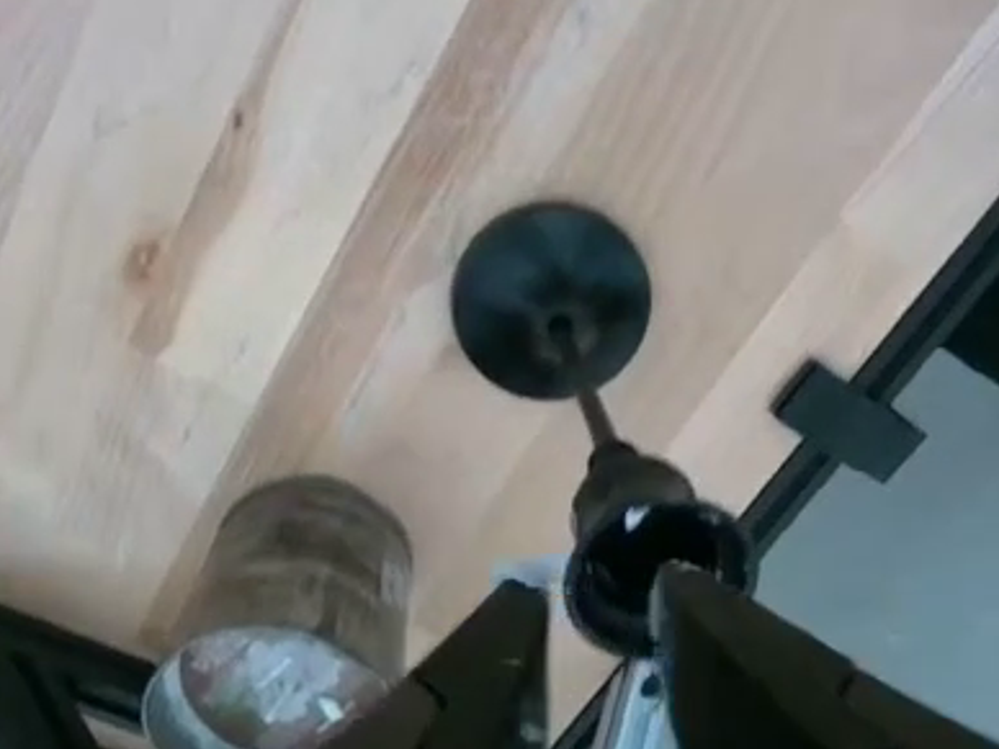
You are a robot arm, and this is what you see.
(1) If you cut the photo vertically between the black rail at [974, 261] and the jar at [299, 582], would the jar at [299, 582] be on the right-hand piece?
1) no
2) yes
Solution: 1)
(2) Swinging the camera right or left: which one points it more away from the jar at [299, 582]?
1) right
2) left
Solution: 1)
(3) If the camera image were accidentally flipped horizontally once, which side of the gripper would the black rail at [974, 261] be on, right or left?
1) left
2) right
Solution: 1)
